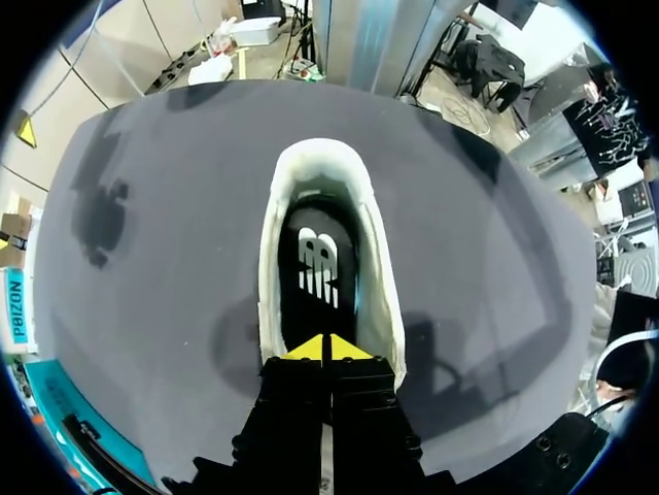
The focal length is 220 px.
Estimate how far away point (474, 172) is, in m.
0.231
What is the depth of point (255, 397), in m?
0.177
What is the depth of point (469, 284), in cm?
20.7
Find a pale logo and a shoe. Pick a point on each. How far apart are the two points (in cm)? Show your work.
Pale logo: at (316, 250), depth ≈ 16.2 cm
Shoe: at (325, 273), depth ≈ 16.2 cm
Gap in the image plane ≈ 1.9 cm
Depth gap = 16.2 - 16.2 = 0.0 cm
Total distance = √(gap in the image plane² + depth gap²) = √(1.9² + 0.0²) = 1.9 cm
